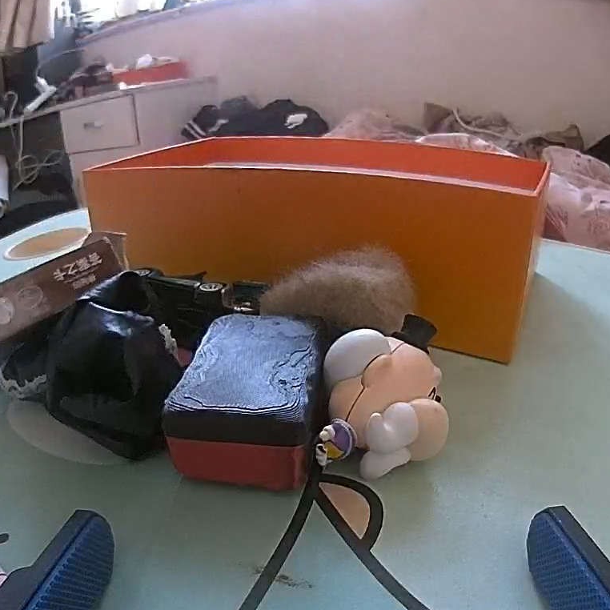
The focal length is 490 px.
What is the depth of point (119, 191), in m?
0.215
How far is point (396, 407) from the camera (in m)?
0.120
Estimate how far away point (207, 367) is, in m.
0.132
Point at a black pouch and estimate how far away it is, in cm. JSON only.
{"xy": [110, 365], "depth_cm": 13.9}
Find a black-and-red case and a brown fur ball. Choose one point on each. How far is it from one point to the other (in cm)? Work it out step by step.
Black-and-red case: pixel (246, 397), depth ≈ 12.0 cm
Brown fur ball: pixel (342, 285), depth ≈ 15.3 cm
Offset in the image plane ≈ 4.2 cm
Depth offset = 15.3 − 12.0 = 3.3 cm
Straight-line distance = √(offset in the image plane² + depth offset²) = √(4.2² + 3.3²) = 5.3 cm
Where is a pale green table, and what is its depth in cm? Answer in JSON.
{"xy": [598, 406], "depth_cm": 16.0}
